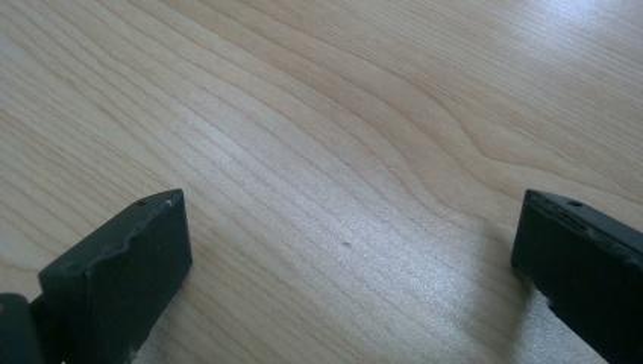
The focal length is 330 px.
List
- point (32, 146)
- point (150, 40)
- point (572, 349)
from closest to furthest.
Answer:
1. point (572, 349)
2. point (32, 146)
3. point (150, 40)

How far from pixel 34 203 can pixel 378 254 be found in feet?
0.36

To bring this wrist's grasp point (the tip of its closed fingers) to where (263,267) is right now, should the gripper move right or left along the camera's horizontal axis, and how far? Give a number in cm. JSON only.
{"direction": "left", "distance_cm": 2.6}

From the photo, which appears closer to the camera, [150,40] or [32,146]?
[32,146]

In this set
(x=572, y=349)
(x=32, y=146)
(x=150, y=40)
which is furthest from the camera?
(x=150, y=40)

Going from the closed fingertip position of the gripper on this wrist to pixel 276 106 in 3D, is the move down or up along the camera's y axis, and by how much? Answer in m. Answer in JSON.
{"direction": "up", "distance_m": 0.034}

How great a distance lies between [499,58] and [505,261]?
0.08 m

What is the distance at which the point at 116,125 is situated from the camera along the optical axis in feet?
0.39

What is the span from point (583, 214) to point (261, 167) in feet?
0.28

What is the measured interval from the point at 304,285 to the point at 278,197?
0.03m

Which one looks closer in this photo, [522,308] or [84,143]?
[522,308]

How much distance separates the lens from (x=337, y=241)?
0.10 metres

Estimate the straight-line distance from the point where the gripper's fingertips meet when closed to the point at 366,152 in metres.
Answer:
0.02

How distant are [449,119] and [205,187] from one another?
8.9cm

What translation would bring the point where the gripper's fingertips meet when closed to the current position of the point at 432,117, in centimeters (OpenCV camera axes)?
(3.2, -3.0, 0.7)

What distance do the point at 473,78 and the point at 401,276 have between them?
0.08 meters

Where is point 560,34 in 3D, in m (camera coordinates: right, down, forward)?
(0.101, -0.062, 0.138)

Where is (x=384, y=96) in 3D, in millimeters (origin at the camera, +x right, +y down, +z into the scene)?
(24, -32, 124)

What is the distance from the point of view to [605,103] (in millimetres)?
122

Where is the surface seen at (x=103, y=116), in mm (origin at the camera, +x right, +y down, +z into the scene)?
(-80, -24, 121)

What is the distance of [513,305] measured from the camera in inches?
3.60

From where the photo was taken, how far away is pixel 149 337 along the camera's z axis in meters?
0.09

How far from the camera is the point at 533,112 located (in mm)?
120

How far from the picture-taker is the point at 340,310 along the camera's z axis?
0.09 meters

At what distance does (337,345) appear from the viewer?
87mm

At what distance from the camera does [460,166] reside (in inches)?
4.36

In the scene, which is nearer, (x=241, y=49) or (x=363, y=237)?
(x=363, y=237)
